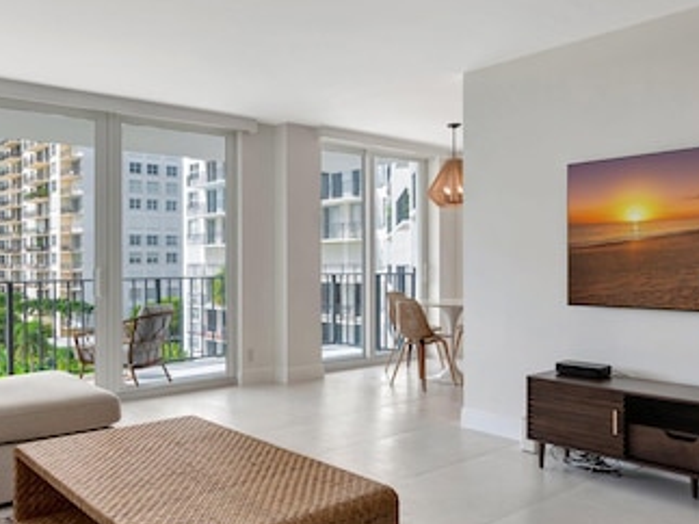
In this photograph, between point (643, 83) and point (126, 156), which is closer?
point (643, 83)

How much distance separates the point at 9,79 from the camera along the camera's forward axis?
4164mm

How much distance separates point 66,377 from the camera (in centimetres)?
351

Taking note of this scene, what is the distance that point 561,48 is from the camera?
12.9 ft

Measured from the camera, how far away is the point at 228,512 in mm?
1710

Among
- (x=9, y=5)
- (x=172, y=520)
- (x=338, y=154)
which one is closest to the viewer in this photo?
(x=172, y=520)

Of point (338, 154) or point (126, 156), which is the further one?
point (338, 154)

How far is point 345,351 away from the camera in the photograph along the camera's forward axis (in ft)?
23.0

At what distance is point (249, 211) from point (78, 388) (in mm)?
2807

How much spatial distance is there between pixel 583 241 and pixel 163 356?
3.34 metres

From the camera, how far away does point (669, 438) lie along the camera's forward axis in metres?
3.25

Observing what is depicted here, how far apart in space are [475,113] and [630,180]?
1.13m

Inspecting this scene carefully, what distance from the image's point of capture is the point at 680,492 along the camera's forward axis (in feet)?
11.1

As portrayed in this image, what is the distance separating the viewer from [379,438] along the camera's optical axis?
4135mm

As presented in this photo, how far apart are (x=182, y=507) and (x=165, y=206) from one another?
3.94m

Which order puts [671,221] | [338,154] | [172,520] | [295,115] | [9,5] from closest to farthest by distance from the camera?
[172,520]
[9,5]
[671,221]
[295,115]
[338,154]

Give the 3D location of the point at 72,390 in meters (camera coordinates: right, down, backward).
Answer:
(-1.44, 0.66, -3.22)

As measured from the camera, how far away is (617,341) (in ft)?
12.3

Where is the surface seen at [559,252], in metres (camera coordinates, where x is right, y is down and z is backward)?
(1.20, -0.06, -3.97)

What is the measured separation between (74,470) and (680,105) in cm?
330

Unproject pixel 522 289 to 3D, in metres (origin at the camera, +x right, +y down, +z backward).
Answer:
(1.04, 0.16, -4.15)

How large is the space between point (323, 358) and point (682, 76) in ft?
13.5
